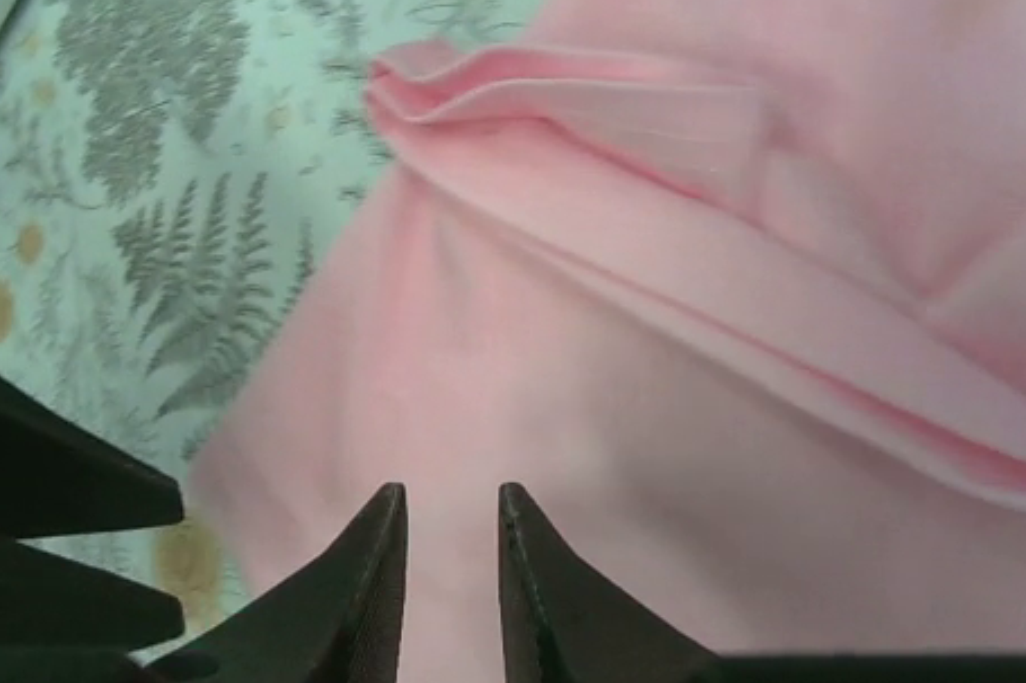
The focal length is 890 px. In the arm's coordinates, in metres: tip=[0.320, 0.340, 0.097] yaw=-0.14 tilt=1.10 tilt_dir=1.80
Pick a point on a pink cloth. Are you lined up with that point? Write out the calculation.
Pink cloth: at (776, 260)
Where the gripper would land if lowered straight down: (641, 497)
Gap right in the picture ≈ 0.035 m
Gap up in the picture ≈ 0.051 m
Picture right, in the arm's axes = (cos(yaw), sin(yaw)) = (cos(-0.14), sin(-0.14)) = (0.990, -0.140)
Picture up, in the arm's axes = (-sin(yaw), cos(yaw)) = (0.140, 0.990)
Move = gap right * picture right + gap up * picture up = 0.035 * (0.990, -0.140) + 0.051 * (0.140, 0.990) = (0.042, 0.046) m
Goal = tip + move = (0.320, 0.340) + (0.042, 0.046) = (0.362, 0.386) m
Length of the move = sqrt(0.042^2 + 0.046^2) = 0.062 m
Lined up (within 0.02 m)? 0.062 >= 0.02, so no
